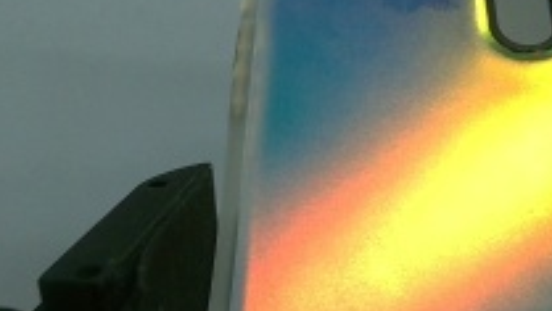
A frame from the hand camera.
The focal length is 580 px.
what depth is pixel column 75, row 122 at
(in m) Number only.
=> 0.196
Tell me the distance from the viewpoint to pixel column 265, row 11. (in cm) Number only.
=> 11.5
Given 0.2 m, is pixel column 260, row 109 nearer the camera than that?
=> Yes.
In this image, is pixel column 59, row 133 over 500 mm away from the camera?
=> No.
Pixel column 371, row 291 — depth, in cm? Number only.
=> 8.0
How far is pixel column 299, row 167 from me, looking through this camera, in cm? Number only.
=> 9.3
